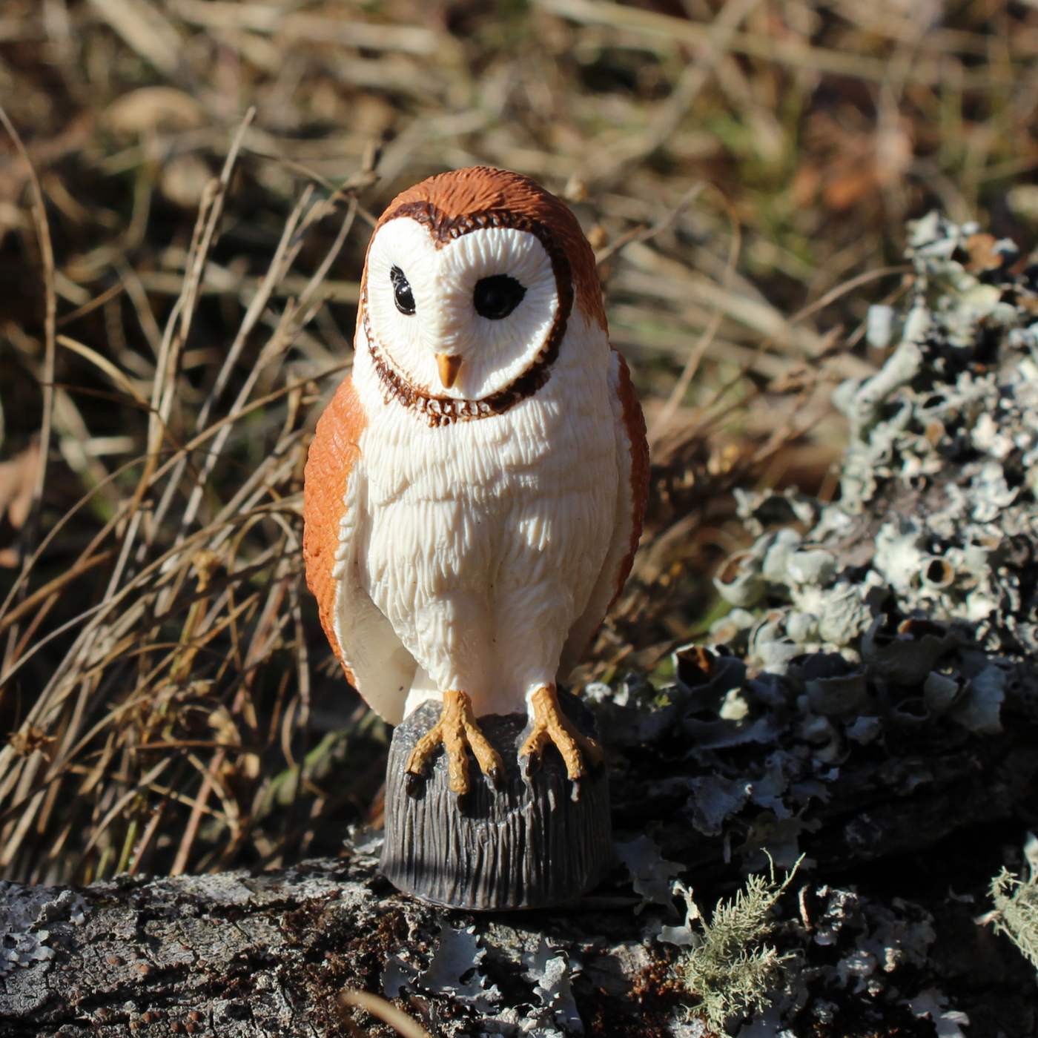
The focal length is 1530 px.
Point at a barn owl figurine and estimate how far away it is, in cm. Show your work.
Position in the image: (474, 474)
Edges: (459, 795), (485, 173)
Apparent size = sqrt((485 - 459)**2 + (795 - 173)**2) = 623 px
Physical size ~ 8.0 cm
Distance = focal length * physical size / apparent size = 1530 * 8.0 / 623 = 19.6 cm
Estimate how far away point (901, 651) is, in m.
0.22
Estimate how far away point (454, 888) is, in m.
0.20
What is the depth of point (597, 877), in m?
0.20
